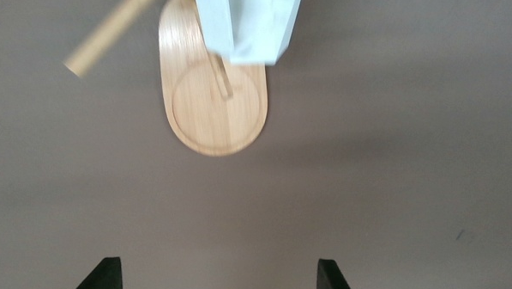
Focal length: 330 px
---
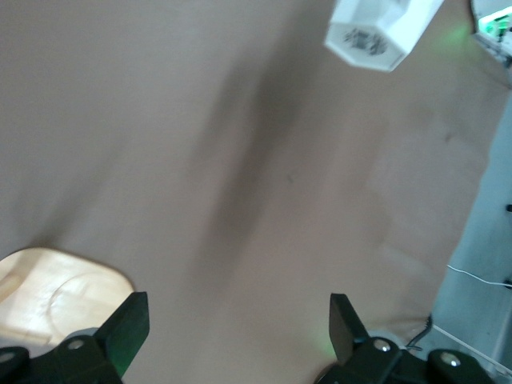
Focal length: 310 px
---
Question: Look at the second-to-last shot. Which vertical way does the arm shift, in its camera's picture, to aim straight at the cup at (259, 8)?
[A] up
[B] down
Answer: [A] up

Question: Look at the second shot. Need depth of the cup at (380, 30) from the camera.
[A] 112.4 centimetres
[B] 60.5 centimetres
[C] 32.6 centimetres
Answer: [C] 32.6 centimetres

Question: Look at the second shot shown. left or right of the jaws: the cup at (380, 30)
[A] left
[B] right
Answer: [B] right

